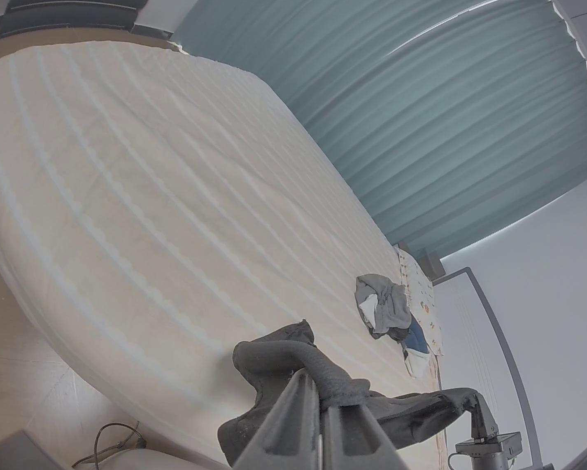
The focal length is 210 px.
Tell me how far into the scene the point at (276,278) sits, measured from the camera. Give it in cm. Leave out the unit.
45
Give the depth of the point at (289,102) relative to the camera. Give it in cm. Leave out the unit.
157
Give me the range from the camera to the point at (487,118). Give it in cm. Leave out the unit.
109
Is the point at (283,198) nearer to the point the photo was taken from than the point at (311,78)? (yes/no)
Yes
